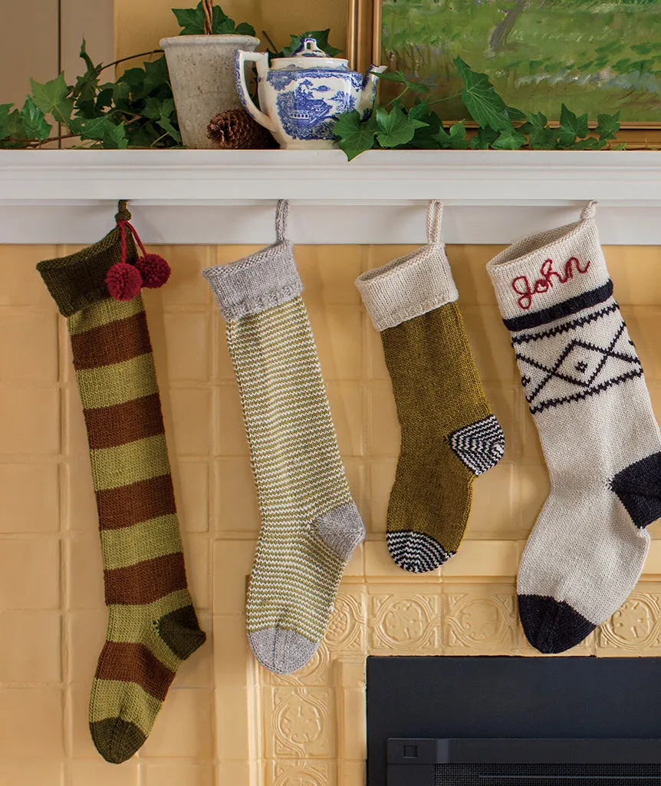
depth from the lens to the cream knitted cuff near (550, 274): 162 centimeters
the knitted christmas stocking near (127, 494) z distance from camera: 170 centimeters
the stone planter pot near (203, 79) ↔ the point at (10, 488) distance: 67 centimeters
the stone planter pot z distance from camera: 159 centimeters
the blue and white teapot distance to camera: 154 centimeters
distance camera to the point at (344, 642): 174 centimeters
